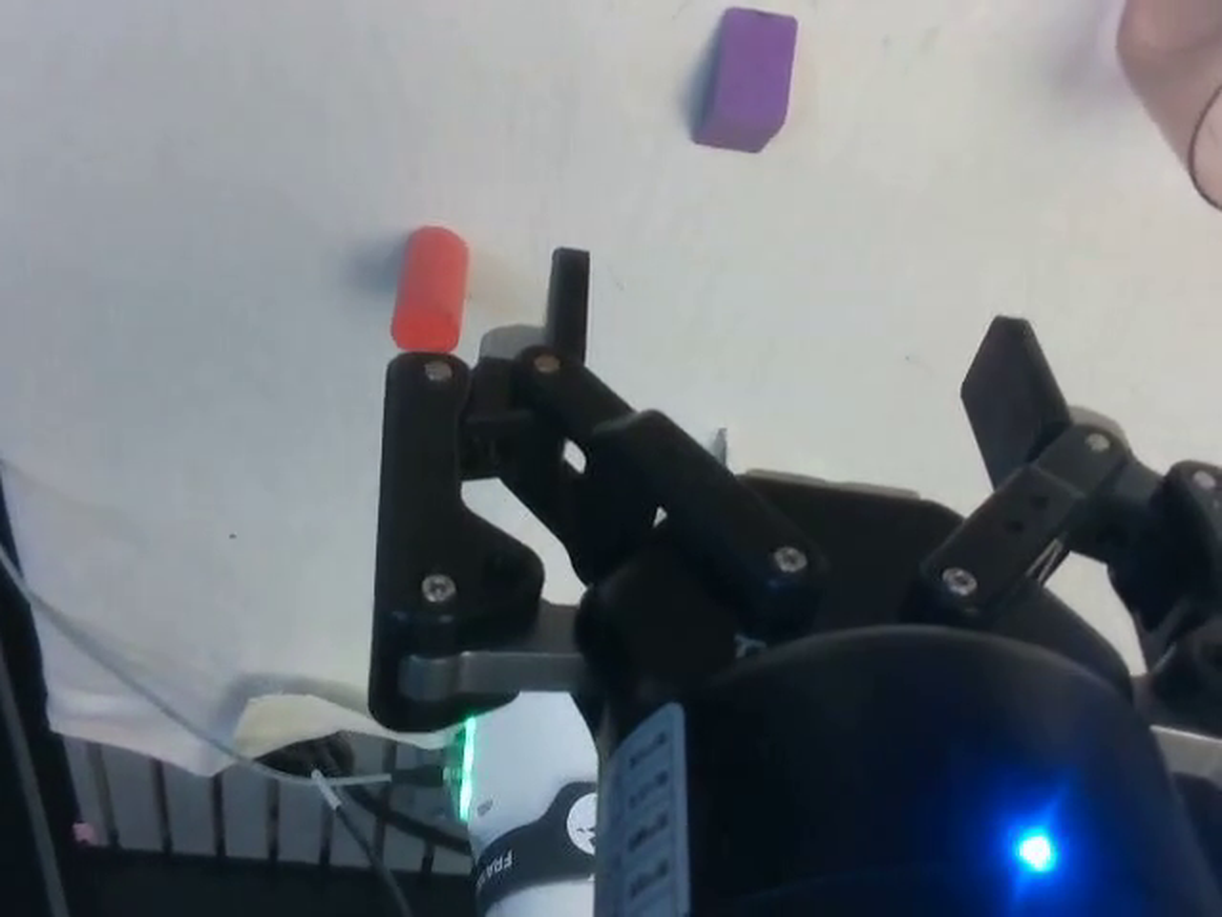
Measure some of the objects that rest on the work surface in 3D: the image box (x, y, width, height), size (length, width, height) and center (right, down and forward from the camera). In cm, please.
purple block: [693, 8, 105, 145], [5.0, 3.0, 2.9], [5.3, -14.5, 46.1] cm
red cylinder: [391, 225, 79, 127], [2.8, 2.2, 6.4], [-7.5, -7.6, 50.0] cm

